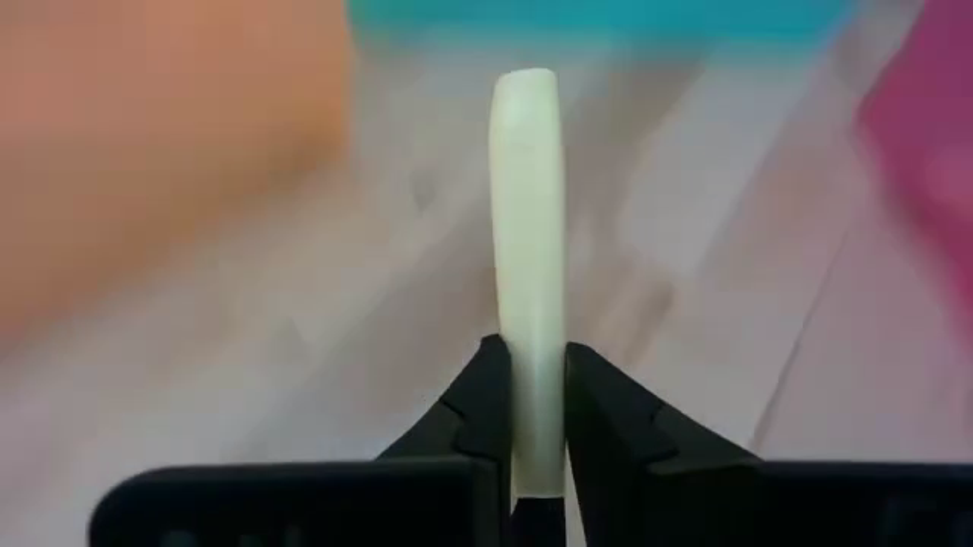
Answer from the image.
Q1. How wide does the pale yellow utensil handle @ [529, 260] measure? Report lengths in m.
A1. 0.013 m

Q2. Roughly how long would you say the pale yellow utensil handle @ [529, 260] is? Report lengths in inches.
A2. 3.3 in

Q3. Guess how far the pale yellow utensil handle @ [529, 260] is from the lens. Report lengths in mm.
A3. 92 mm

